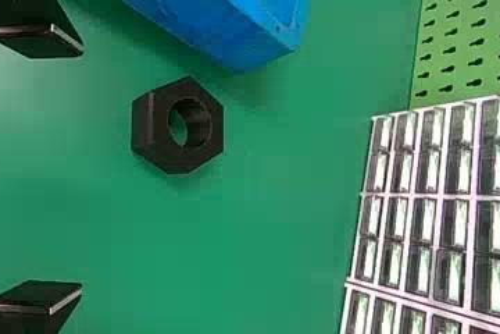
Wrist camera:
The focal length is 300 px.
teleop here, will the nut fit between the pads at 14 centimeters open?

Yes.

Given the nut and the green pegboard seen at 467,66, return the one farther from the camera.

green pegboard

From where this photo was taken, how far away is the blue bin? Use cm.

30.3

